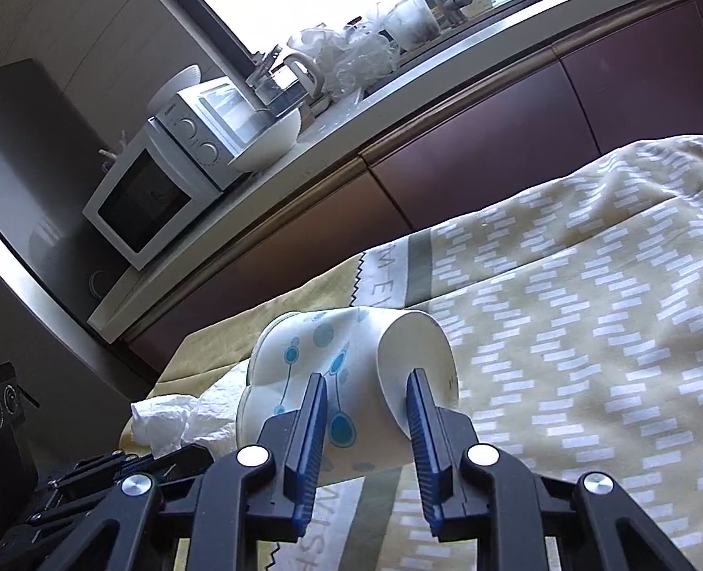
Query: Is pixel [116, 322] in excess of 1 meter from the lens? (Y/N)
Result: N
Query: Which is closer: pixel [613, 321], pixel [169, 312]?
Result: pixel [613, 321]
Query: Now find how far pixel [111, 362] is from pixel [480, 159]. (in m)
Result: 0.930 meters
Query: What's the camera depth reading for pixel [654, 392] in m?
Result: 0.119 meters
